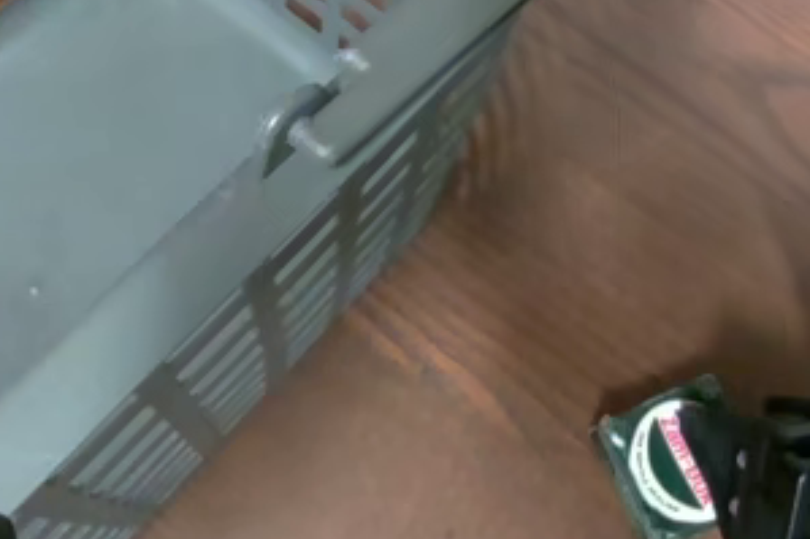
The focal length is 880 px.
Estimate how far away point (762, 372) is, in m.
0.443
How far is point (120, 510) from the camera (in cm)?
30.0
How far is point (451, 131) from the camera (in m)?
0.313
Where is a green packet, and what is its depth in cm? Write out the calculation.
Location: (662, 486)
Edge pixels: (652, 400), (708, 535)
Size in pixels = sqrt((708 - 652)^2 + (535 - 400)^2) = 146 px
Real size: about 6.4 cm
Distance = focal length * real size / size in pixels = 880 * 6.4 / 146 = 38.6 cm
